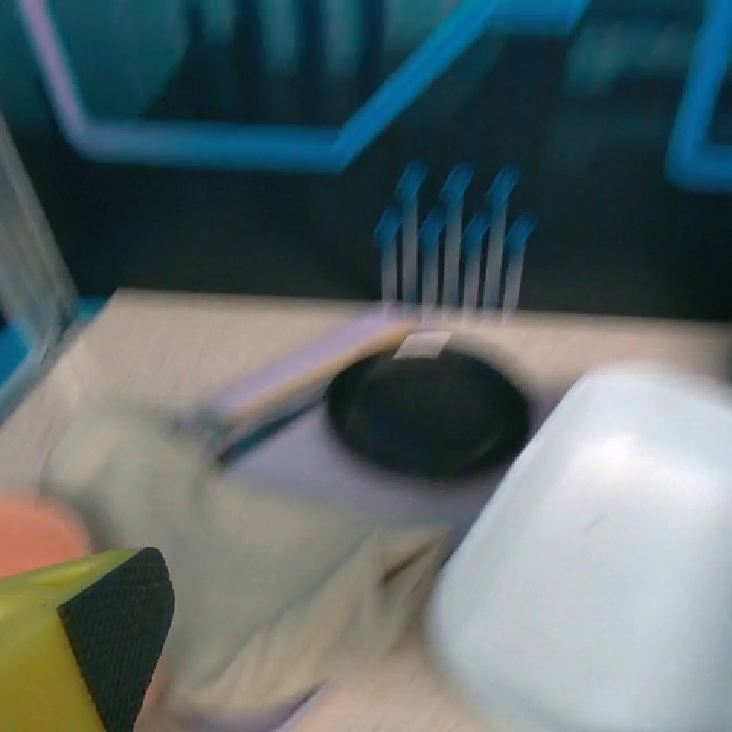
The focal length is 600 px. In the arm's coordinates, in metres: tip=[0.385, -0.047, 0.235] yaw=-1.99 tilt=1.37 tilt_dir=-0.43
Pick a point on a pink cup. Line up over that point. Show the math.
Pink cup: at (3, 543)
Spot straight below the gripper: below the image
Offset right in the image ≈ -0.208 m
Offset up in the image ≈ 0.113 m
Image right, in the arm's axes = (cos(yaw), sin(yaw)) = (cos(-1.99), sin(-1.99)) = (-0.407, -0.913)
Image up, in the arm's axes = (-sin(yaw), cos(yaw)) = (0.913, -0.407)
Move = offset right * image right + offset up * image up = -0.208 * (-0.407, -0.913) + 0.113 * (0.913, -0.407) = (0.188, 0.144) m
New position = tip + move = (0.385, -0.047) + (0.188, 0.144) = (0.573, 0.097) m
Length of the move = sqrt(0.188^2 + 0.144^2) = 0.237 m
Lined up to begin with (within 0.02 m)? 0.237 >= 0.02, so no
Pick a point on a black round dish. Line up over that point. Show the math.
Black round dish: at (427, 412)
Spot straight below the gripper: below the image
Offset right in the image ≈ -0.008 m
Offset up in the image ≈ 0.263 m
Image right, in the arm's axes = (cos(yaw), sin(yaw)) = (cos(-1.99), sin(-1.99)) = (-0.407, -0.913)
Image up, in the arm's axes = (-sin(yaw), cos(yaw)) = (0.913, -0.407)
Move = offset right * image right + offset up * image up = -0.008 * (-0.407, -0.913) + 0.263 * (0.913, -0.407) = (0.243, -0.100) m
New position = tip + move = (0.385, -0.047) + (0.243, -0.100) = (0.628, -0.147) m
Length of the move = sqrt(0.243^2 + (-0.100)^2) = 0.263 m
Lined up to begin with (within 0.02 m)? 0.263 >= 0.02, so no
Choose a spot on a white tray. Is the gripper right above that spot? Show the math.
White tray: at (659, 549)
Spot straight below the gripper: below the image
Offset right in the image ≈ 0.137 m
Offset up in the image ≈ 0.160 m
Image right, in the arm's axes = (cos(yaw), sin(yaw)) = (cos(-1.99), sin(-1.99)) = (-0.407, -0.913)
Image up, in the arm's axes = (-sin(yaw), cos(yaw)) = (0.913, -0.407)
Move = offset right * image right + offset up * image up = 0.137 * (-0.407, -0.913) + 0.160 * (0.913, -0.407) = (0.090, -0.190) m
New position = tip + move = (0.385, -0.047) + (0.090, -0.190) = (0.475, -0.237) m
Length of the move = sqrt(0.090^2 + (-0.190)^2) = 0.210 m
Lined up (within 0.02 m)? 0.210 >= 0.02, so no
